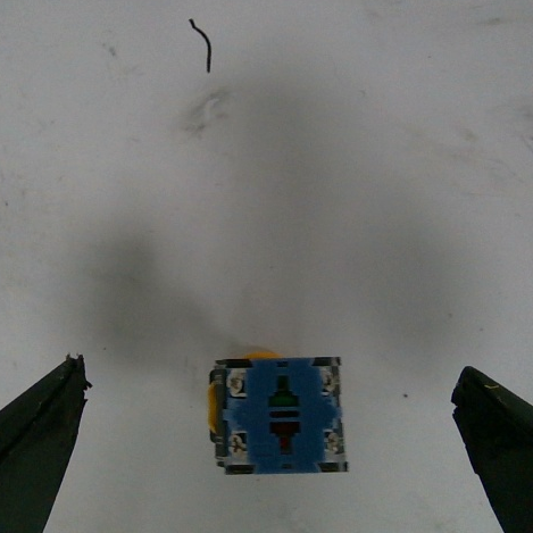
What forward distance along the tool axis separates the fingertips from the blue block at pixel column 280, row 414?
about 0.5 cm
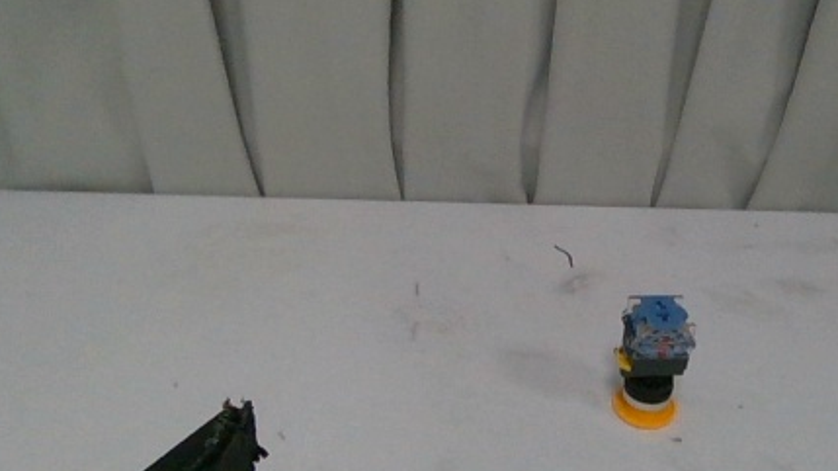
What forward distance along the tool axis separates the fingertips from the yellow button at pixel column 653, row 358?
about 27.0 cm
